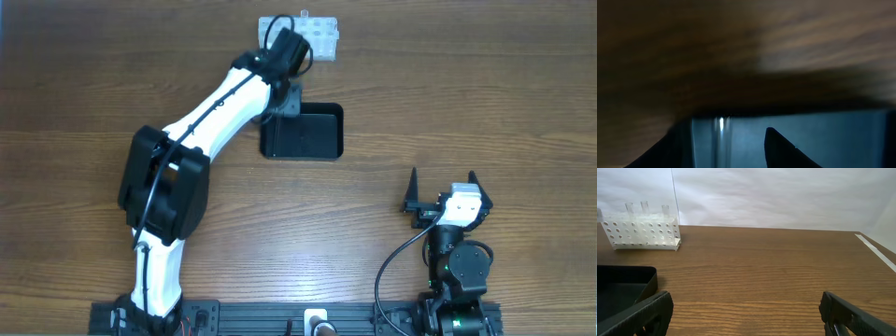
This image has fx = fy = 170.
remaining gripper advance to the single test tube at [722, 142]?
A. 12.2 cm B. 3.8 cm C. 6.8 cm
B
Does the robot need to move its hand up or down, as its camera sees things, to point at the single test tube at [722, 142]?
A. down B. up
A
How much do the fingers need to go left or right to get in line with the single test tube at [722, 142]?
Left by 0.2 cm
